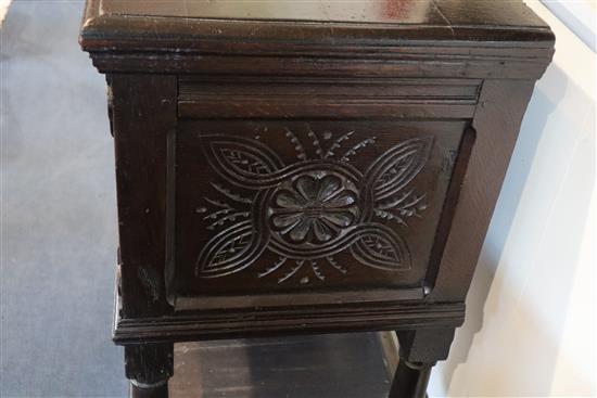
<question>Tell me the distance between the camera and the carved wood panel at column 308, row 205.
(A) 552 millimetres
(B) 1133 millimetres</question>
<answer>(B) 1133 millimetres</answer>
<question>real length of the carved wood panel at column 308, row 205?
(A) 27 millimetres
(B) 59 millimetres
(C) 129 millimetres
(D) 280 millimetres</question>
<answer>(D) 280 millimetres</answer>
